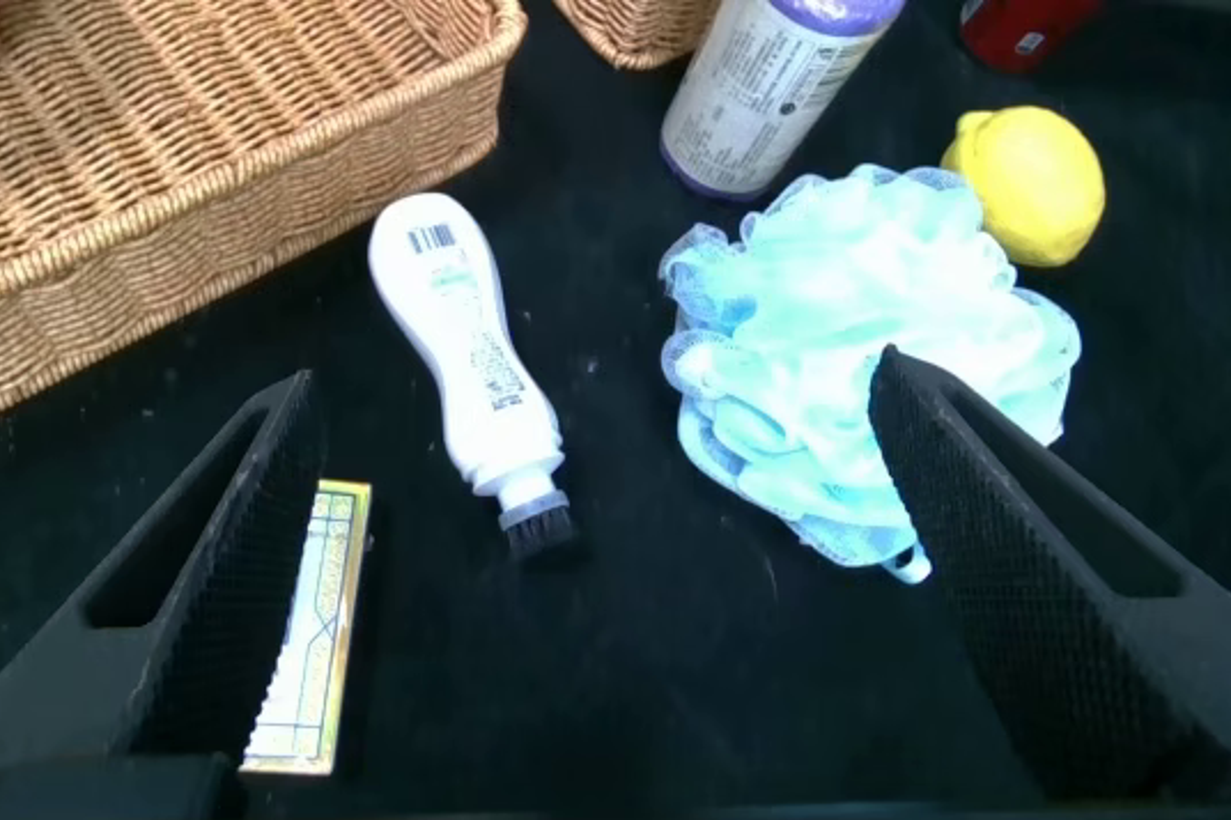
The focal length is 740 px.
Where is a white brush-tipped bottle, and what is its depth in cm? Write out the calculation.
Location: (430, 260)
Opposite edges: (405, 198), (545, 548)
Span in the image = sqrt((545 - 405)**2 + (548 - 198)**2) = 377 px
Actual span ~ 14.8 cm
Distance from the camera = focal length * actual span / span in the image = 740 * 14.8 / 377 = 29.1 cm
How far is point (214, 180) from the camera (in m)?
0.246
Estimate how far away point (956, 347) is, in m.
0.235
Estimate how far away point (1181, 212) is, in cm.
43.6
